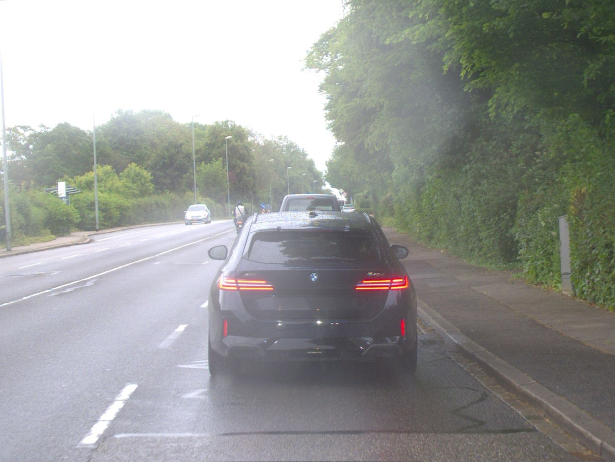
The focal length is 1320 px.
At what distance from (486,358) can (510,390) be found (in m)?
1.80

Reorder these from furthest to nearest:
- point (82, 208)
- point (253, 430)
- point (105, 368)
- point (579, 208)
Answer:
point (82, 208)
point (579, 208)
point (105, 368)
point (253, 430)

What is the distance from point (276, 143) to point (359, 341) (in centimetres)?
175

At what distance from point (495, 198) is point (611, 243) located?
1040cm

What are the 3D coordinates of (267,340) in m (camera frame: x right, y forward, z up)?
(-0.32, 10.73, -0.89)

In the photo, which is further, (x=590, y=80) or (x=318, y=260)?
(x=590, y=80)

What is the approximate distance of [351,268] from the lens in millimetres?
10817

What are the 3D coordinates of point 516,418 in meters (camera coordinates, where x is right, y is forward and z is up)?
(1.58, 10.01, -1.41)

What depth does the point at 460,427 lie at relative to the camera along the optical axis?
1068cm

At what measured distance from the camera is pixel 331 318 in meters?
10.7

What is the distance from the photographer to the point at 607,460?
317 inches

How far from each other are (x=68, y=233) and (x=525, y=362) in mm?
58033

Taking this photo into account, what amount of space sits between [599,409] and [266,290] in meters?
2.89

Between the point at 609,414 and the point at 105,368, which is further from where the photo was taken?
the point at 105,368

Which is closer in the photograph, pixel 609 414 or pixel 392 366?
pixel 609 414

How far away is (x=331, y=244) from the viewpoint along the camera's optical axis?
10.7 metres

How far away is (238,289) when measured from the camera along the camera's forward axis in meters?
10.8

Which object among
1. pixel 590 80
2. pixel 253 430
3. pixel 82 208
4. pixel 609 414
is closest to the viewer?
pixel 609 414

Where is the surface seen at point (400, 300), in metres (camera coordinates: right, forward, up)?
(0.76, 10.79, -0.57)

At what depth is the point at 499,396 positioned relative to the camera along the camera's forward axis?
1079cm

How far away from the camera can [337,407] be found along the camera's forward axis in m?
10.6

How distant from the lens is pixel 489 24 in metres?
19.2

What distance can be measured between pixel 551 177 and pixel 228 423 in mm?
17072
